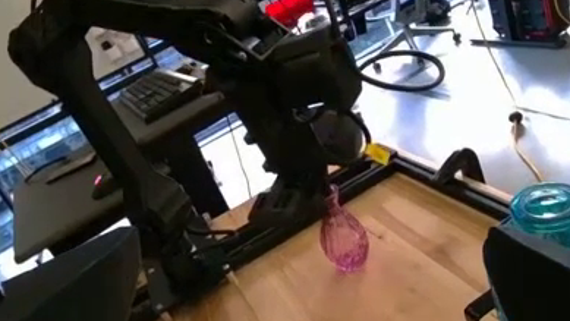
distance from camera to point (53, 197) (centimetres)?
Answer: 115.6
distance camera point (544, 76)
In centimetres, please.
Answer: 266.9
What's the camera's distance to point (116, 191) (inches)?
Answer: 40.5
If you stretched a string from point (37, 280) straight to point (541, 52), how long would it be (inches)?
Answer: 132.9
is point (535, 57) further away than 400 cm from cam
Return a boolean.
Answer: false
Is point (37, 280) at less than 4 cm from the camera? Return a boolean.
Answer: false
